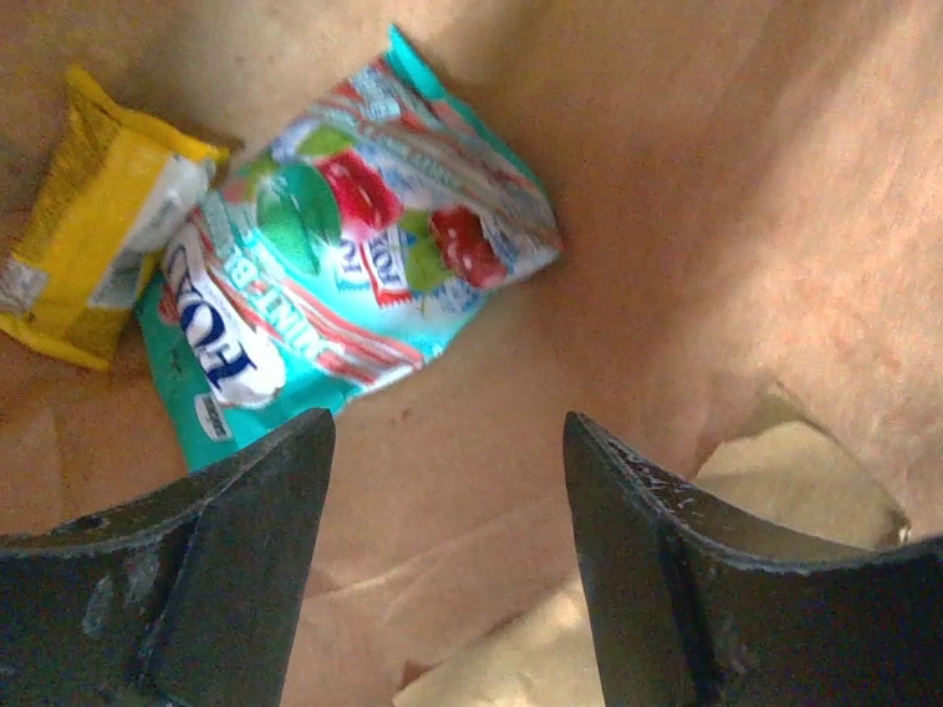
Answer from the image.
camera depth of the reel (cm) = reel not visible
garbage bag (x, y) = garbage bag not visible
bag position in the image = [354, 236]
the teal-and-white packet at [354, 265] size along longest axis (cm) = 16.4
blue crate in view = no
